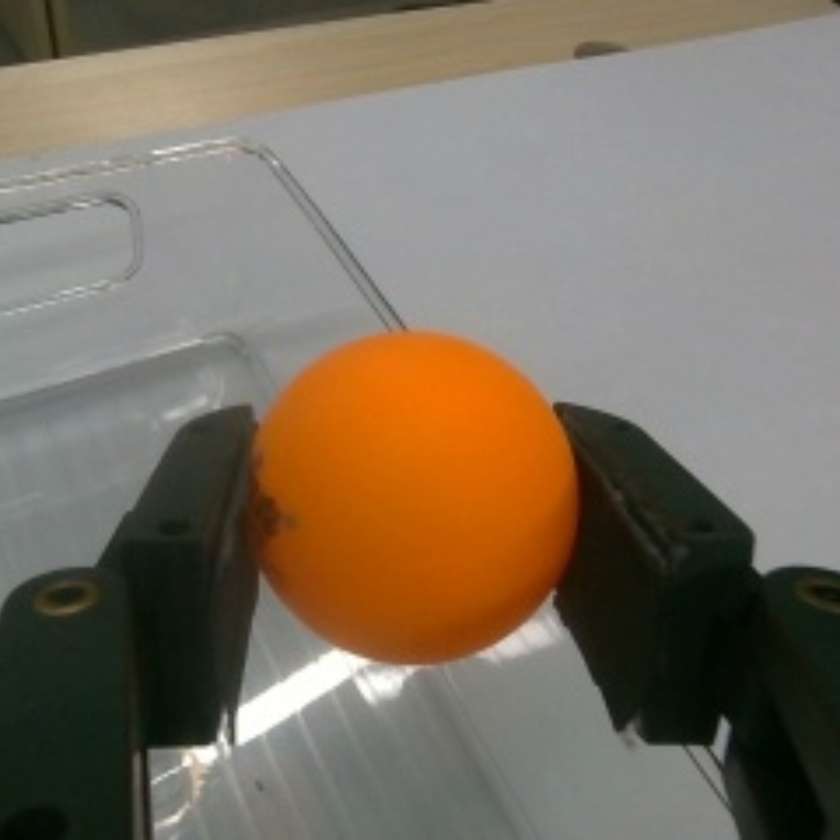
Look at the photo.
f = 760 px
teleop here, will the small round orange plastic ball seen at x=414, y=467 fit between the pads at 2 centimetres open? (yes/no) Answer: No
